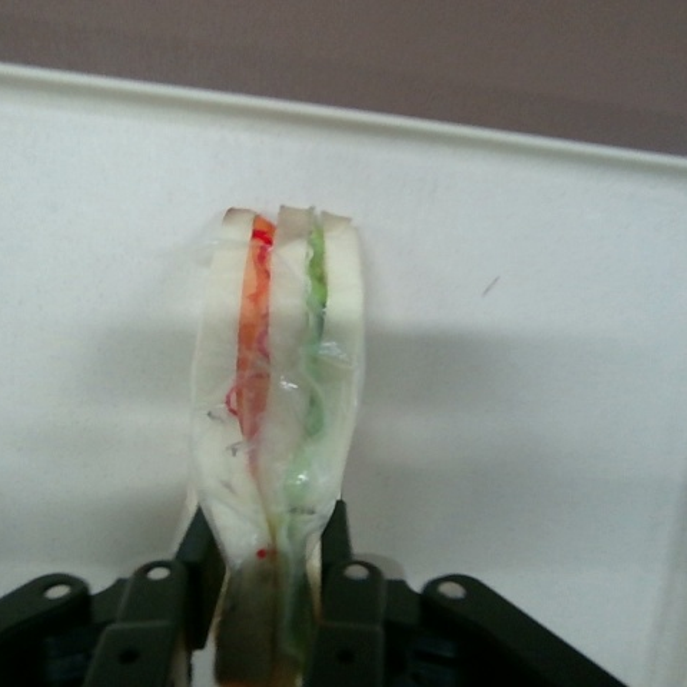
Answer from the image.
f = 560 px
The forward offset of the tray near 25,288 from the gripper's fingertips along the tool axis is 4.9 centimeters.
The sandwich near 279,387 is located 5.0 centimeters from the end effector's fingertips.
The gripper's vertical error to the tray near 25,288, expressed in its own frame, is 6.8 centimeters up.
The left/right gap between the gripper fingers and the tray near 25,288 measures 9.3 centimeters to the left.
